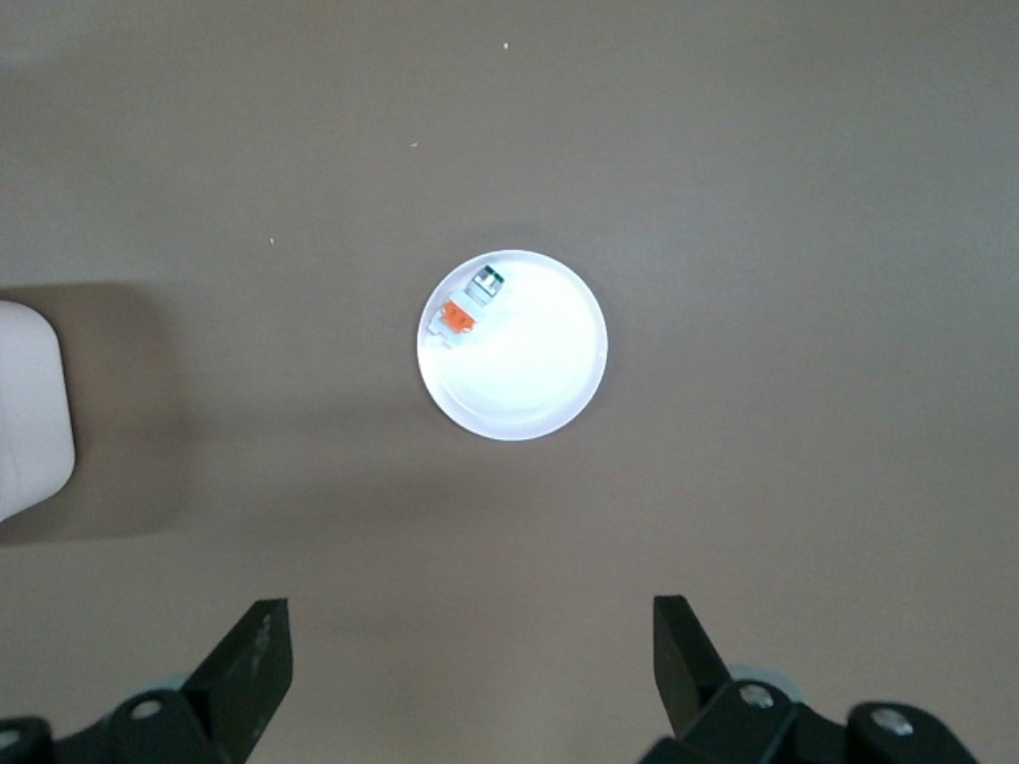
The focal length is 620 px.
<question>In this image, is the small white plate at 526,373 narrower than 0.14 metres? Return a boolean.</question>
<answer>false</answer>
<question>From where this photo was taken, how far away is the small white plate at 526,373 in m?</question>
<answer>0.613 metres</answer>
